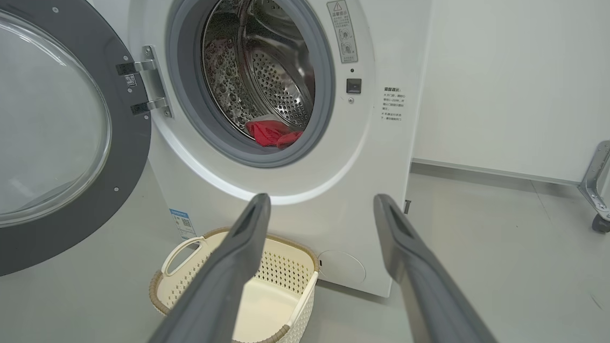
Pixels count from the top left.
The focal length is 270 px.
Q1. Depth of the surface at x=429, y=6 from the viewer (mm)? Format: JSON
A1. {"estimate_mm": 275}

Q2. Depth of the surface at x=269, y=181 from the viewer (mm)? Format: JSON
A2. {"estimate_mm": 505}

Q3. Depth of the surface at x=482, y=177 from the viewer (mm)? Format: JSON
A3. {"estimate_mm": 935}

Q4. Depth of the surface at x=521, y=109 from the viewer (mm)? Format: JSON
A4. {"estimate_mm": 738}

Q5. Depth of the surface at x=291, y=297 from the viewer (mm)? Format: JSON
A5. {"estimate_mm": 546}

